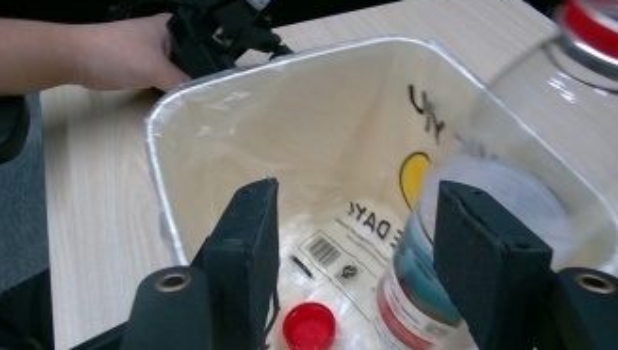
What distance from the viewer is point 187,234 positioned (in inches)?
6.40

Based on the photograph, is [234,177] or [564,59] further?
[234,177]

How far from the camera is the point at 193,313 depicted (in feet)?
0.198

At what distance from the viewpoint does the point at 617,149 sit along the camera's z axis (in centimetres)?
10.9

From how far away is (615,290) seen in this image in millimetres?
63

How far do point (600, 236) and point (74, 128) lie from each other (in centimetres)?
40.5

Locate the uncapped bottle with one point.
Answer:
(528, 192)

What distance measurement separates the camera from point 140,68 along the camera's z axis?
33.9cm

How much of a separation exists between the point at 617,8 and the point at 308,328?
0.218 metres

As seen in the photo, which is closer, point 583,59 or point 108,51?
point 583,59

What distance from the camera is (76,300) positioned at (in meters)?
0.278

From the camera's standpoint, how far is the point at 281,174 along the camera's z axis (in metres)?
0.264

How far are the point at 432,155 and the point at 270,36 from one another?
0.220 meters

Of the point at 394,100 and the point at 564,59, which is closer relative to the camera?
the point at 564,59

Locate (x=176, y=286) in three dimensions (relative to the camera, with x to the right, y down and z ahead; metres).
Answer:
(-0.021, 0.018, 0.067)

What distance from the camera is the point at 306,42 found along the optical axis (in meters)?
0.481

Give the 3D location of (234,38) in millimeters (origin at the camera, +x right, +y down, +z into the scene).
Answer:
(-63, -115, 350)

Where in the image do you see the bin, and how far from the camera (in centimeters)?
(208, 138), 21.3 centimeters

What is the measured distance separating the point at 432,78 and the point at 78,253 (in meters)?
0.272
